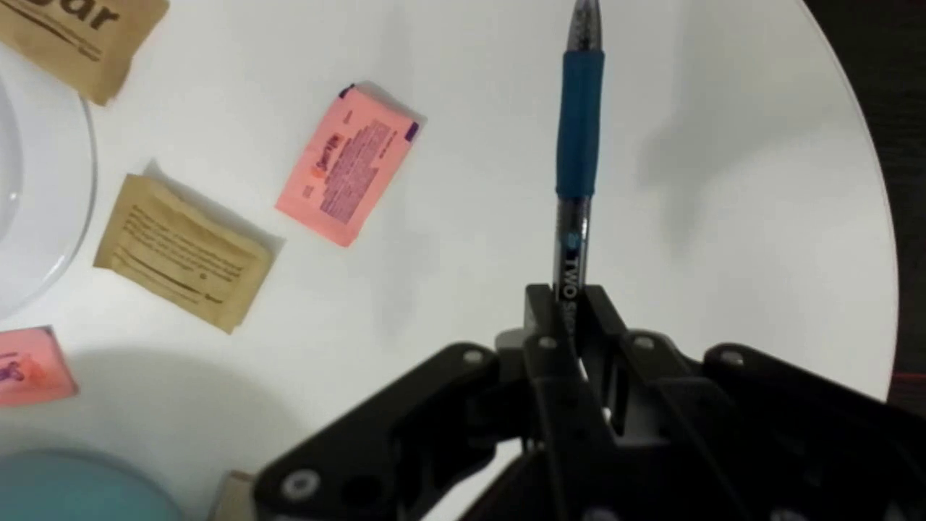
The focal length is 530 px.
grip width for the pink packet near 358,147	1.3 inches
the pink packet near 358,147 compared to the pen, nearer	The pen
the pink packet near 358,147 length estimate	2.3 inches
